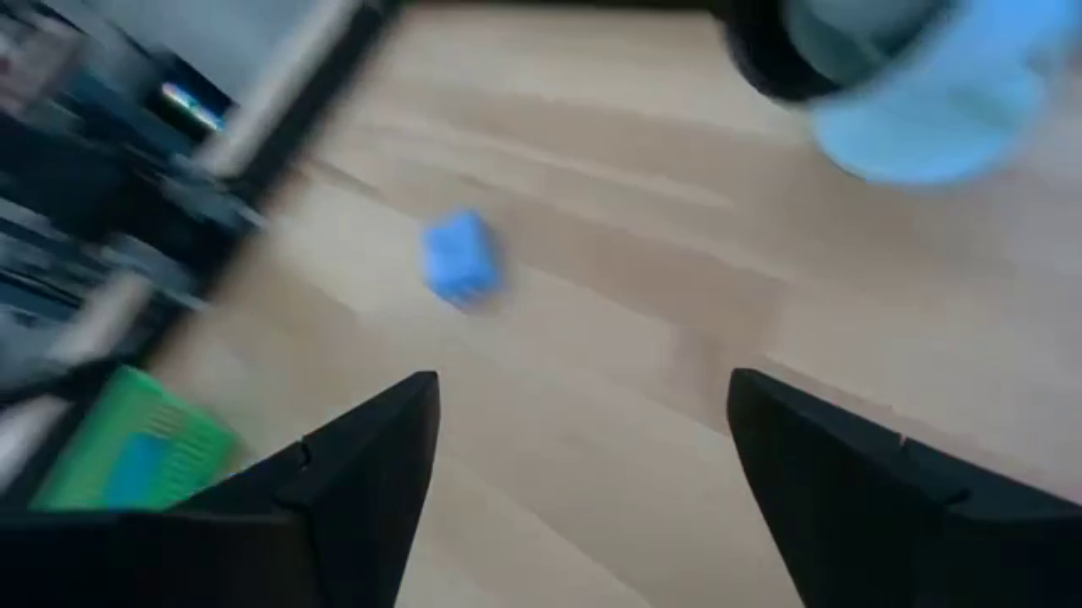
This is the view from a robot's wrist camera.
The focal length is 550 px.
Can I get the width of the blue block seen at [460, 255] (mm)?
=> about 51 millimetres
please estimate depth for the blue block seen at [460, 255]
Measure in mm.
=> about 397 millimetres
